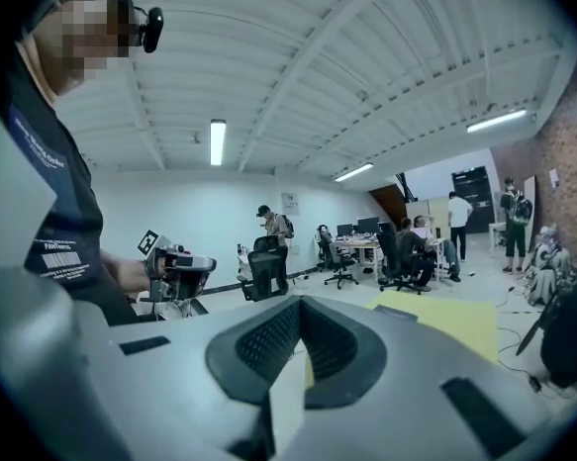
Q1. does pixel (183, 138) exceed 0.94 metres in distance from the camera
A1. Yes.

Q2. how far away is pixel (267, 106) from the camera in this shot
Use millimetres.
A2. 1625 millimetres.

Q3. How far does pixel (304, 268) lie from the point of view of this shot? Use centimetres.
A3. 394.7 centimetres.

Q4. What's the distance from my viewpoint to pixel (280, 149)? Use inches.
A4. 120.3 inches.

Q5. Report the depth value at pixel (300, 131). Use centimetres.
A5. 241.3 centimetres.

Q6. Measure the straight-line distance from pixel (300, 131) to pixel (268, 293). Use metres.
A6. 2.690 metres.

